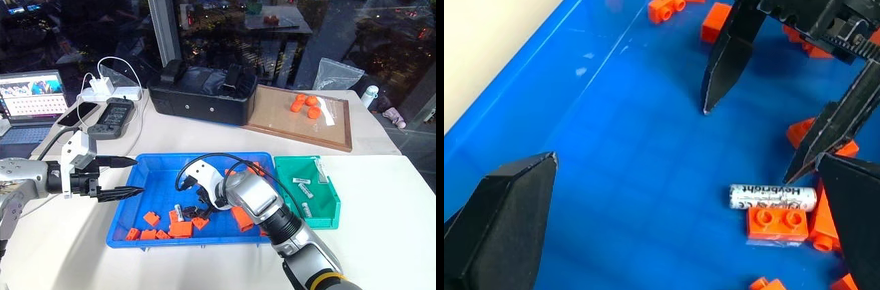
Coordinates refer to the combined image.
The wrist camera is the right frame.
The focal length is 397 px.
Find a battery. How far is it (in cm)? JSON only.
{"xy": [771, 197], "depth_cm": 19.9}
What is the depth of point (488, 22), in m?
0.296
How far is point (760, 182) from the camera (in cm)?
21.9
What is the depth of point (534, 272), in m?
0.084
